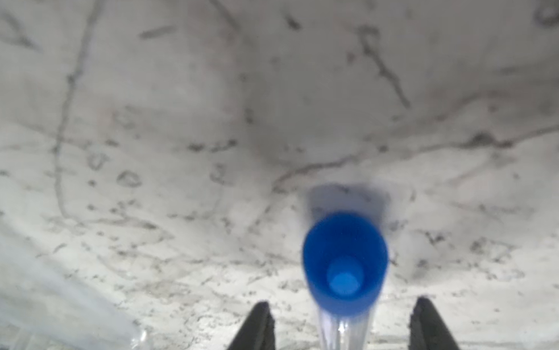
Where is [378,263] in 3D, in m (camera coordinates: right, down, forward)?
(0.020, 0.016, 0.076)

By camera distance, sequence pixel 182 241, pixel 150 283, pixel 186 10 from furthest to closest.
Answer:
pixel 150 283 > pixel 182 241 > pixel 186 10

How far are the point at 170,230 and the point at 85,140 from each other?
0.105 ft

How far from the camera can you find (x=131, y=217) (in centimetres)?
9.1

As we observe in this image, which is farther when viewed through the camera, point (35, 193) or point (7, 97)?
point (35, 193)

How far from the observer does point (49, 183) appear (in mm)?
82

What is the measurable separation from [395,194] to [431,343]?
33 mm

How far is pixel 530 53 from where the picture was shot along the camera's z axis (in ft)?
0.12

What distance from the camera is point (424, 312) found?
88 millimetres

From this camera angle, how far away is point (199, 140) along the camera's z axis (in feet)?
0.20

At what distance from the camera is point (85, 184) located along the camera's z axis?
0.08 meters

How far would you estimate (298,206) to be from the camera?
75 millimetres

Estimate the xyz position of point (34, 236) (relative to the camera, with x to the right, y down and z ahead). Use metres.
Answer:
(-0.060, 0.013, 0.109)

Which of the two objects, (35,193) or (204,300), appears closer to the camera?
(35,193)

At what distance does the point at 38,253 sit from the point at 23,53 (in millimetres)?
81

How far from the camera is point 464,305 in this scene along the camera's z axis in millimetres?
109

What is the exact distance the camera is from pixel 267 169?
6.6cm

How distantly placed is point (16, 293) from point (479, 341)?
0.16 m

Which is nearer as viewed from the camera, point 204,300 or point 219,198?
point 219,198

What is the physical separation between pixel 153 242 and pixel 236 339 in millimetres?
30

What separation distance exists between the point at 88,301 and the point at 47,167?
3.18 inches

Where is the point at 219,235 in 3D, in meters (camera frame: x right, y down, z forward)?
(-0.013, 0.012, 0.092)

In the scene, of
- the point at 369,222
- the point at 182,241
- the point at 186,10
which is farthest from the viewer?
the point at 182,241
